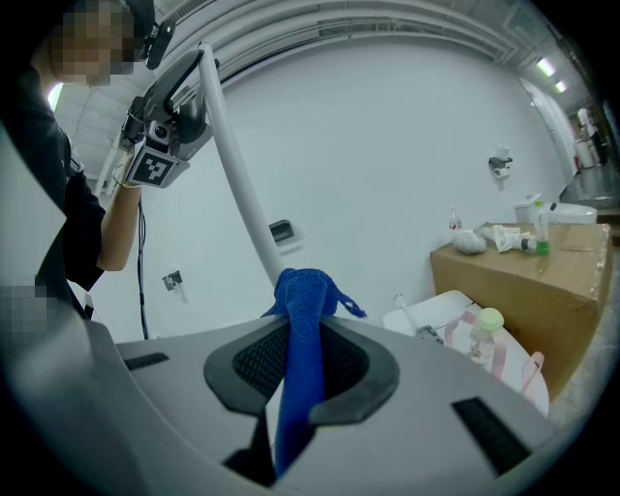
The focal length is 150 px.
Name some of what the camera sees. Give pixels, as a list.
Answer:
- blue cloth [299,315]

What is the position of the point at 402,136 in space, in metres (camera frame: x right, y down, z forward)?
(0.596, -0.684, 0.699)

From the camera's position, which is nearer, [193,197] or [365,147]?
[365,147]

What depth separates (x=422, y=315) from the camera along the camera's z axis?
0.49 m

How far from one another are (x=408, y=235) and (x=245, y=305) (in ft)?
3.82

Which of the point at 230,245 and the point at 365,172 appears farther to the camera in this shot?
the point at 230,245

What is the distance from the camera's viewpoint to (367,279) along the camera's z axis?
2.647ft

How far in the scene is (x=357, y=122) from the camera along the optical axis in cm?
74.2

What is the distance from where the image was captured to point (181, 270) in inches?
41.92

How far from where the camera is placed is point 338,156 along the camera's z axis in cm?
78.2

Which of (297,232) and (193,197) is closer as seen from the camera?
(297,232)

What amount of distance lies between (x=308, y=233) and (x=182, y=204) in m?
1.14

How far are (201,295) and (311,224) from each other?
1.09m

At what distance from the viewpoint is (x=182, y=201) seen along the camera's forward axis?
101.6 centimetres

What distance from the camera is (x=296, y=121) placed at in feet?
2.65

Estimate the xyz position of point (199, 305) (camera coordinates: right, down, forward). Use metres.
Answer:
(-0.963, 0.543, 1.059)

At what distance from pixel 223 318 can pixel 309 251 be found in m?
0.91

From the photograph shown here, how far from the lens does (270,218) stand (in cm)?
87.5
